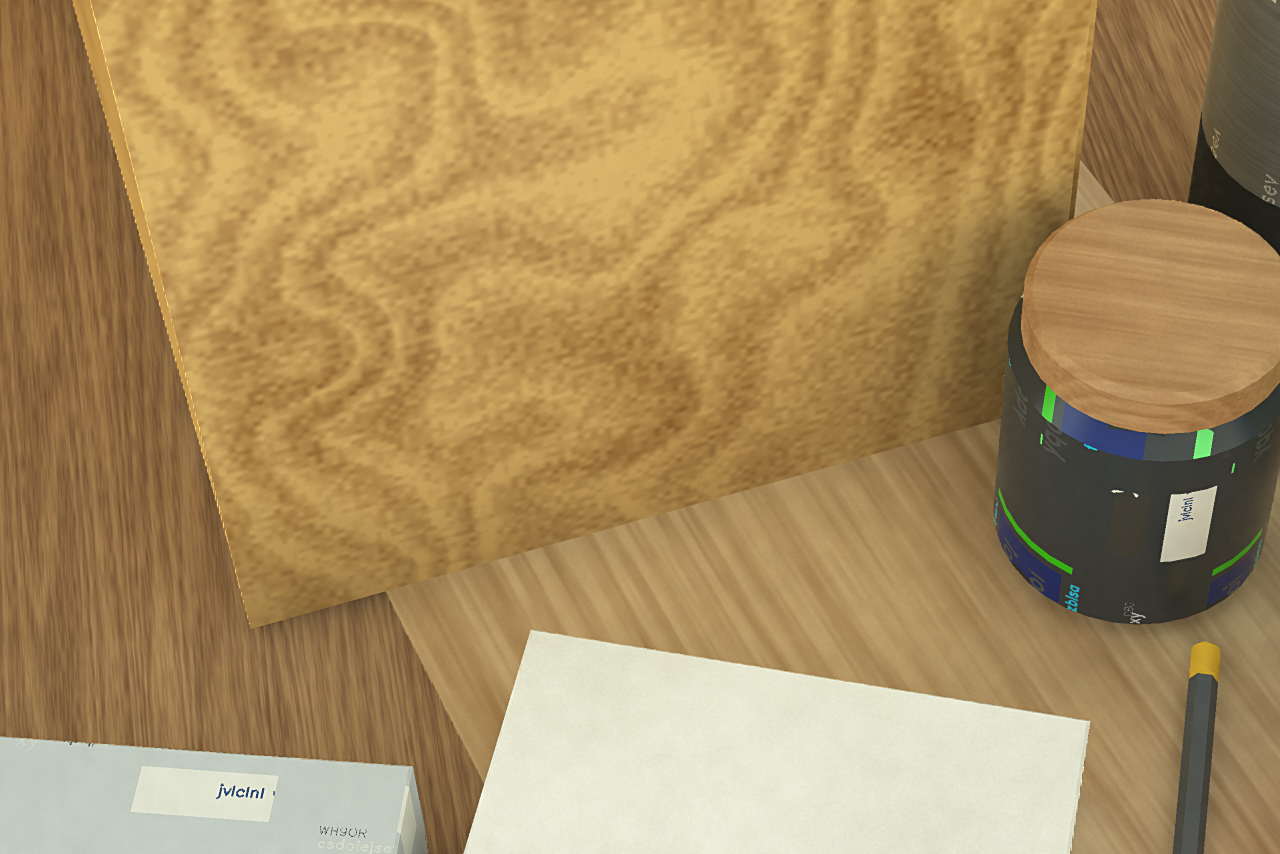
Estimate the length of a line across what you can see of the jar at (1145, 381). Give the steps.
Physical size ≈ 10.9 cm
Endpoints: (1124, 622), (1161, 200)
Size in the image = √((1161 - 1124)² + (622 - 200)²) = 424 px
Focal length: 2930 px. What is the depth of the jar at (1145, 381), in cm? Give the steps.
Depth = focal length · physical size / size in the image = 2930 · 10.9 / 424 = 75.3 cm
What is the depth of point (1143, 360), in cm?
69.5
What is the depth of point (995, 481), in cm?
79.2
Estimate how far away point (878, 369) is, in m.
0.772
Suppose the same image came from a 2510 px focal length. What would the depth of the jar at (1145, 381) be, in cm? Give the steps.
Depth = focal length · physical size / size in the image = 2510 · 10.9 / 424 = 64.5 cm
